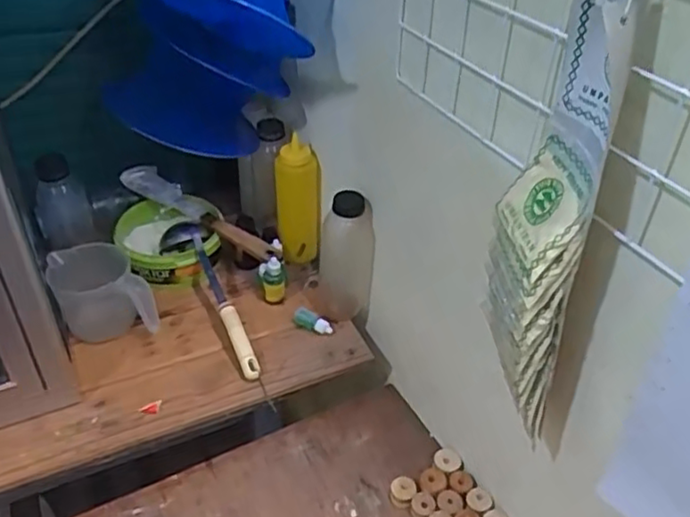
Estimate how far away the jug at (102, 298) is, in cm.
88.9
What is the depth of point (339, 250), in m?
0.863
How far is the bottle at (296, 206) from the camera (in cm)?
99.0
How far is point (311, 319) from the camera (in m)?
0.913
